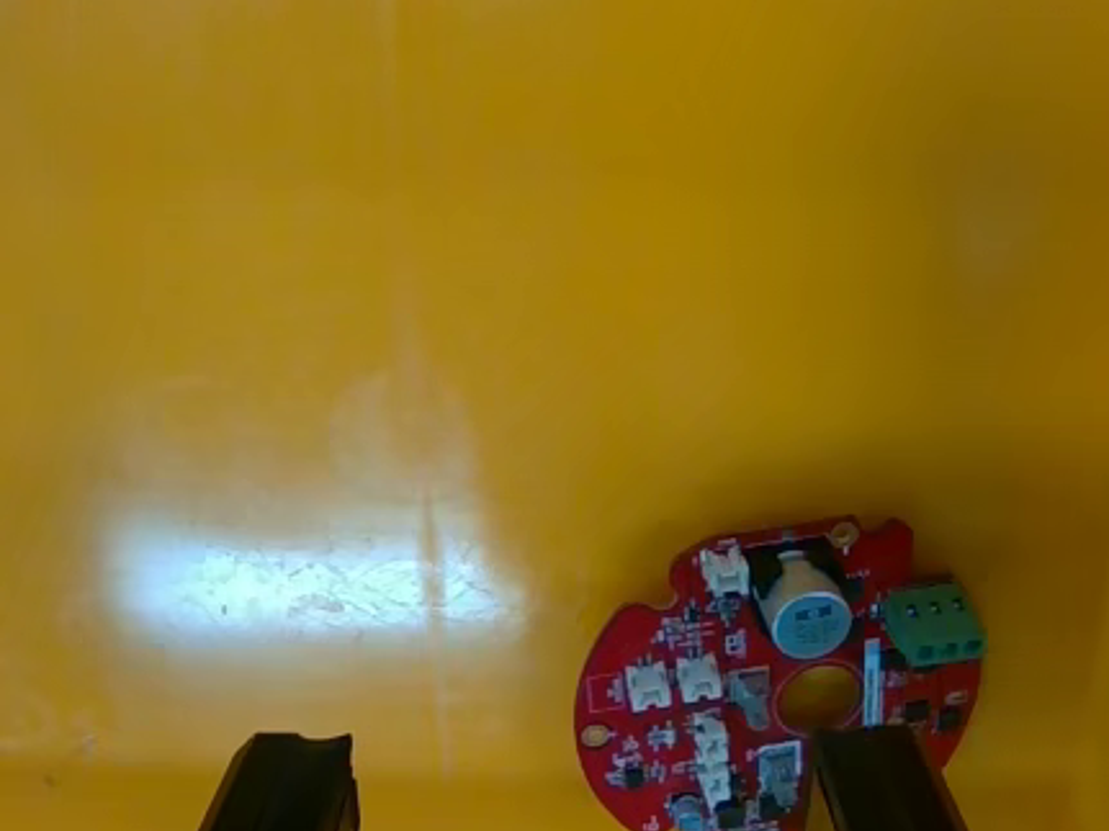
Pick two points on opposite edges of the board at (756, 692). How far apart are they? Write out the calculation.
Physical span ≈ 9.1 cm
Edge pixels: (593, 794), (946, 576)
Span in pixels = √((946 - 593)² + (794 - 576)²) = 415 px
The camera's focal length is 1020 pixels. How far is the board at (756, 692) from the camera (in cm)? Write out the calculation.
Distance = focal length · physical span / span in pixels = 1020 · 9.1 / 415 = 22.4 cm
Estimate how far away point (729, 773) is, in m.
0.22
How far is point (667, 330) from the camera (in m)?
0.20
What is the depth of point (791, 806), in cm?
22.6
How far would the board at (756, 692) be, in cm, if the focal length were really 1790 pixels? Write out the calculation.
Distance = focal length · physical span / span in pixels = 1790 · 9.1 / 415 = 39.3 cm
